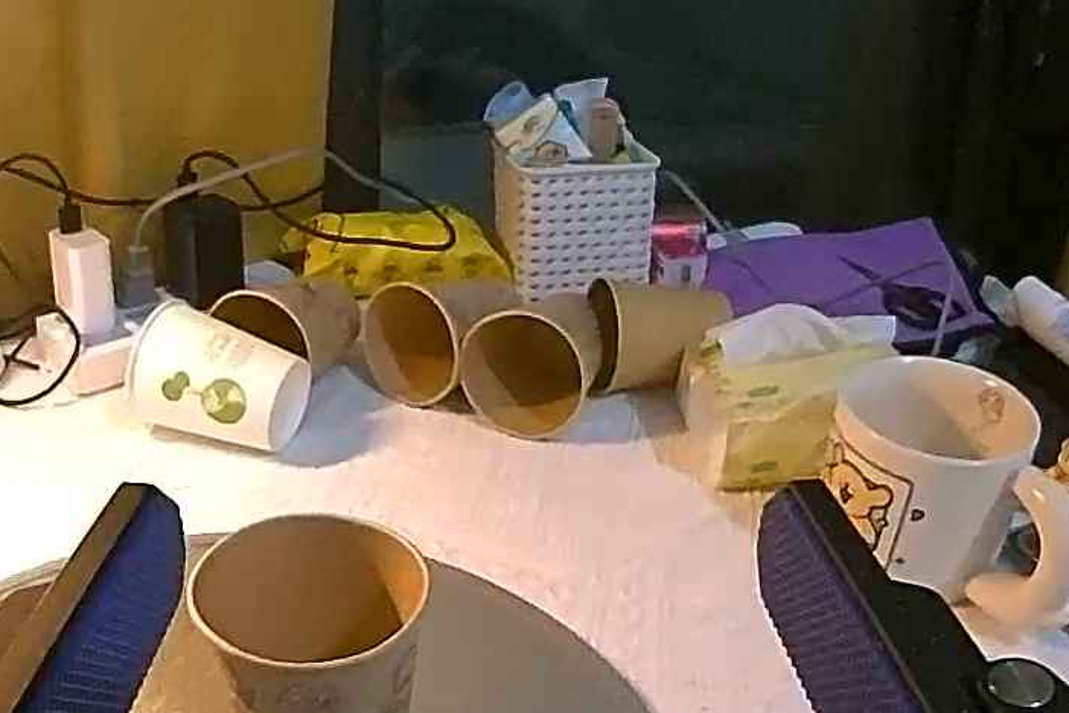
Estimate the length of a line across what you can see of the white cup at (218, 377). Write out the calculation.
Actual span ≈ 5.9 cm
Opposite edges: (205, 436), (231, 327)
Apparent span = √((231 − 205)² + (436 − 327)²) = 112 px
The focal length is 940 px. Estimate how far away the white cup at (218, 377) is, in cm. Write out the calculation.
Distance from the camera = focal length × actual span / apparent span = 940 × 5.9 / 112 = 49.5 cm
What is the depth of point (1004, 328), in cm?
54.8
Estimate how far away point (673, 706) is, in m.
0.321
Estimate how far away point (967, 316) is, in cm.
57.7
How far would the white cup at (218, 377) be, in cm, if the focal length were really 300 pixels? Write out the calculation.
Distance from the camera = focal length × actual span / apparent span = 300 × 5.9 / 112 = 15.8 cm
